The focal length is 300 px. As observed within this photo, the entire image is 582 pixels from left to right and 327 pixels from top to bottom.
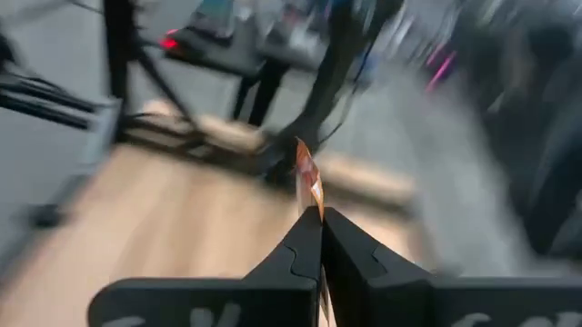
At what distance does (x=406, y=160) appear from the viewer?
2705mm

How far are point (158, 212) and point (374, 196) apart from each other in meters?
0.53

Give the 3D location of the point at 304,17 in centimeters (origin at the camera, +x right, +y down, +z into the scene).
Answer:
(4.9, -59.7, 117.8)

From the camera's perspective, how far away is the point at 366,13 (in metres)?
0.44

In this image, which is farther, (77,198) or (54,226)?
(77,198)

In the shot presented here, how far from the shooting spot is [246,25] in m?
1.11

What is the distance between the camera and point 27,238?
17.19 inches

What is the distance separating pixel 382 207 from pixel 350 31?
1.515 feet

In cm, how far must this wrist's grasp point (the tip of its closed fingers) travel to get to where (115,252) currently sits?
47.9

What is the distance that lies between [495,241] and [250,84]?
2.40 meters

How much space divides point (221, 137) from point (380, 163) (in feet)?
6.50

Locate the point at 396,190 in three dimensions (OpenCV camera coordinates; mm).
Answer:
(298, 70, 842)

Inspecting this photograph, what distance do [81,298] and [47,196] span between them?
0.638 ft

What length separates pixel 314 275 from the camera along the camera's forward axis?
0.06 m

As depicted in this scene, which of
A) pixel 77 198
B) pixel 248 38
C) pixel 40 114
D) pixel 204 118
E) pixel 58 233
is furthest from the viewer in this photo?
pixel 248 38

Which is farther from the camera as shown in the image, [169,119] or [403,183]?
[403,183]

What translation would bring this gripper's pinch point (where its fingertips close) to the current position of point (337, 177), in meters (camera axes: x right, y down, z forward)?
(0.112, 0.013, 0.678)

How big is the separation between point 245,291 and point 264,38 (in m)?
0.99

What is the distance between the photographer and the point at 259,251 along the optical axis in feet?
1.85

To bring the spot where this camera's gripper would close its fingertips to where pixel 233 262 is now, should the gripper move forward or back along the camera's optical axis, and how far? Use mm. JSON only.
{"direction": "forward", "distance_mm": 420}

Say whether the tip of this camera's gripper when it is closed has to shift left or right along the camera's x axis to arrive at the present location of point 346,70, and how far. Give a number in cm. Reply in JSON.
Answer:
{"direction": "right", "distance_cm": 8.4}

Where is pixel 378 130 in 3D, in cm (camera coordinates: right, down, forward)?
(85.9, -35.1, 291.5)

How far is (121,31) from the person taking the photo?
0.47 metres

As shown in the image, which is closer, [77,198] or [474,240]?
[77,198]

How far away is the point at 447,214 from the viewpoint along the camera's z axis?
2.34 meters

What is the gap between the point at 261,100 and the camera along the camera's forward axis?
1022 millimetres

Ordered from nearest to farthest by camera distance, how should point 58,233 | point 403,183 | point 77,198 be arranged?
point 58,233 < point 77,198 < point 403,183
